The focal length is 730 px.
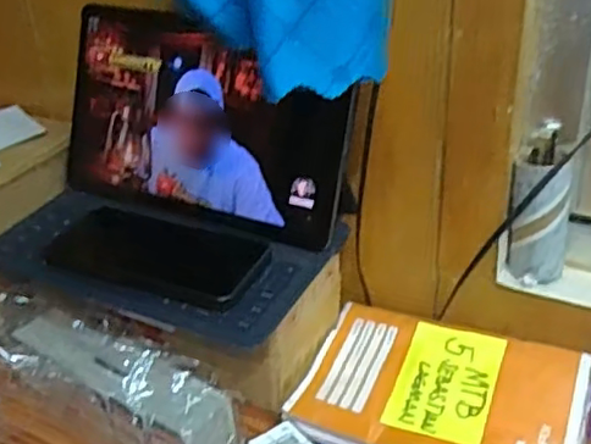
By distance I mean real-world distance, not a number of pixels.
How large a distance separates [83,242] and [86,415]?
0.147m

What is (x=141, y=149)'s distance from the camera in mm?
636

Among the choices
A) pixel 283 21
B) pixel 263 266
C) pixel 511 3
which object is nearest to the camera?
pixel 283 21

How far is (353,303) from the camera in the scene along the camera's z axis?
2.159ft

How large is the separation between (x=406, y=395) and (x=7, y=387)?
0.322 metres

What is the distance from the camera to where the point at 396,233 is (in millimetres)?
622

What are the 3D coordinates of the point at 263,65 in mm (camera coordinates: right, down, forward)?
(-19, -93, 430)

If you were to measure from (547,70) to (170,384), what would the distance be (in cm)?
35.7

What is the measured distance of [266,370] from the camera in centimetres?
55.2

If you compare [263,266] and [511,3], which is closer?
[511,3]

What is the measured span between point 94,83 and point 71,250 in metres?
0.152

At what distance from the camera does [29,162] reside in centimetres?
65.9

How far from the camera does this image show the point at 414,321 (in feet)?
2.089

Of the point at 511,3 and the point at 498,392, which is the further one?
the point at 498,392

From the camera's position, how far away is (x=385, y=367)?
59.5 centimetres

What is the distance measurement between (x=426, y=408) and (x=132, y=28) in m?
0.395

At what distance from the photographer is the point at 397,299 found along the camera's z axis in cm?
64.9

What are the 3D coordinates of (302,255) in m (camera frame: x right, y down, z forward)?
(0.005, 0.026, 0.569)

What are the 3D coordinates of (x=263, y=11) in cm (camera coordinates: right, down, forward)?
(-1.9, -12.3, 42.2)

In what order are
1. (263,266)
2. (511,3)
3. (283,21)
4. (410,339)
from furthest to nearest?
1. (410,339)
2. (263,266)
3. (511,3)
4. (283,21)

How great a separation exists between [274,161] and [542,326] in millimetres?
260

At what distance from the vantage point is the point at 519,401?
55.9 centimetres

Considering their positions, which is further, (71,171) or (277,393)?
(71,171)
